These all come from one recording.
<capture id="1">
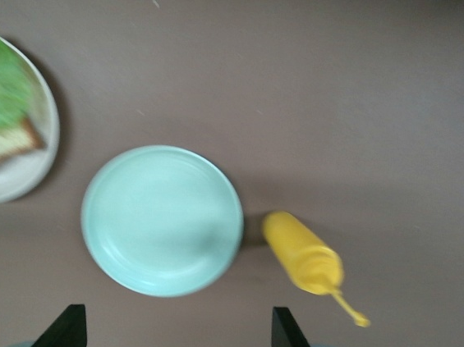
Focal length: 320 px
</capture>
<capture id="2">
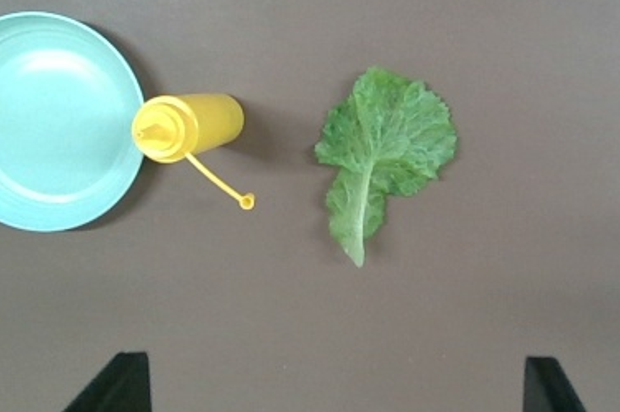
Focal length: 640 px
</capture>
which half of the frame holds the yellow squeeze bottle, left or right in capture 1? right
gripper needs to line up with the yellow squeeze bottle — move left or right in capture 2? left
